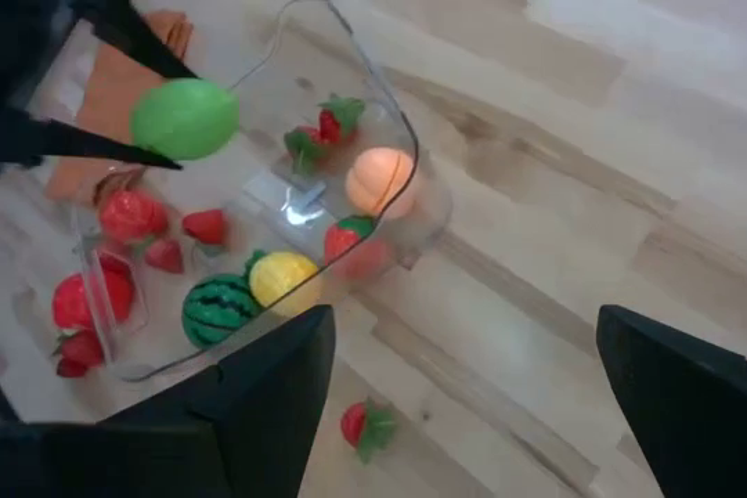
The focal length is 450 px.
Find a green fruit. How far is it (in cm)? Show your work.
Pixel: (184, 116)
Endpoints: (185, 79), (185, 159)
Apparent size = 159 - 79 = 80 px
Real size: about 4.6 cm
Distance from the camera = focal length * real size / apparent size = 450 * 4.6 / 80 = 25.9 cm
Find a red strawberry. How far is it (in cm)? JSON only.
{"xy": [163, 256], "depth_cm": 40.8}
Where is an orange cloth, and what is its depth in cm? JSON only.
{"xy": [83, 180], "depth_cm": 47.0}
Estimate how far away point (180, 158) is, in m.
0.27
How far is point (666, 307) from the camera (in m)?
0.29
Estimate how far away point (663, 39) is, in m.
0.32
